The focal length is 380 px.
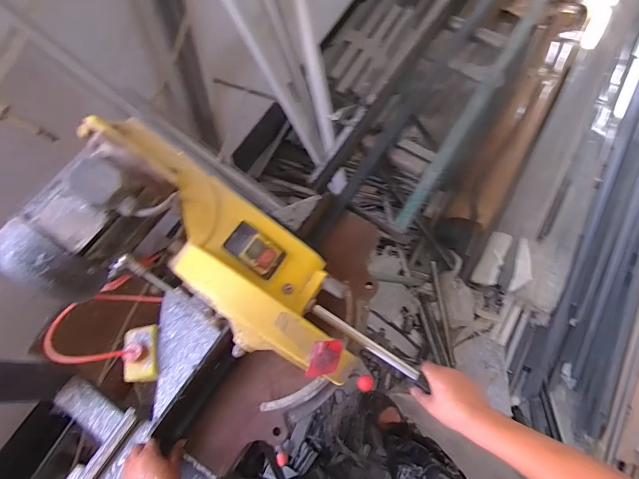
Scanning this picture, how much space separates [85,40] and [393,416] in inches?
52.06

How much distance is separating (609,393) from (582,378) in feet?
0.29

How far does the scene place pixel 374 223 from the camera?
0.85 m

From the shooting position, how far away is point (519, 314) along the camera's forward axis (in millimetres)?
1385

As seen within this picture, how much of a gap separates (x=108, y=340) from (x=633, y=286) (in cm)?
182.9

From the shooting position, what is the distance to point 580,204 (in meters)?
1.50

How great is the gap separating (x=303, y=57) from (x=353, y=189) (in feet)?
0.98

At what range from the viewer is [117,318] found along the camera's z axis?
114.3 centimetres

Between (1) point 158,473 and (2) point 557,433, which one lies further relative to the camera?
(2) point 557,433

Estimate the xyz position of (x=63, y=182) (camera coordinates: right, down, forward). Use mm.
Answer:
(-346, -78, 539)

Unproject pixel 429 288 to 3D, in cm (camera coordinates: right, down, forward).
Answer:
(42.7, 19.0, 143.8)

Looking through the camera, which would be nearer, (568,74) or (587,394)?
(587,394)

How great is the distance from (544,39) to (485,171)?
979mm

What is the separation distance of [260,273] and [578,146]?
5.402ft

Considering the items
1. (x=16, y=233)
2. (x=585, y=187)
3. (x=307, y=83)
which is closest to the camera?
(x=16, y=233)

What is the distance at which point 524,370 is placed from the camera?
1.33 m

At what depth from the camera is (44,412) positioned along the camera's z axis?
128.2cm

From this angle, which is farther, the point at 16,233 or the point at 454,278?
the point at 454,278

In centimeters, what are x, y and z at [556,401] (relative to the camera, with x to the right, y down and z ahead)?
(84.3, 57.6, 130.3)

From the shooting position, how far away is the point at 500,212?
143.5 cm

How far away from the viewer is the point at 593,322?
4.396ft

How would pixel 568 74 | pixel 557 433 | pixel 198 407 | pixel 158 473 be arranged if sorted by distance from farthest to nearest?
pixel 568 74
pixel 557 433
pixel 198 407
pixel 158 473

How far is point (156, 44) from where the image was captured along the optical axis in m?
0.88
